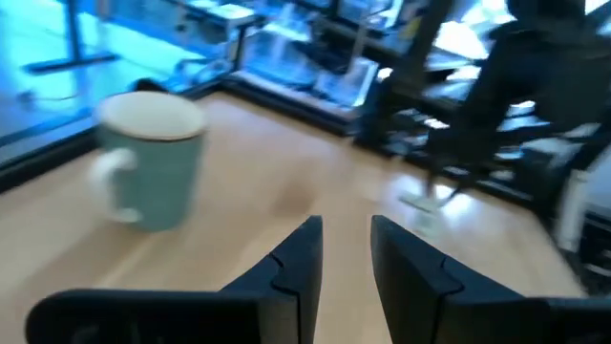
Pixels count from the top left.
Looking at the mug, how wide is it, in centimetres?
8 centimeters

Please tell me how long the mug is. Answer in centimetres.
13 centimeters

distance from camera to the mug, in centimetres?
27 centimeters

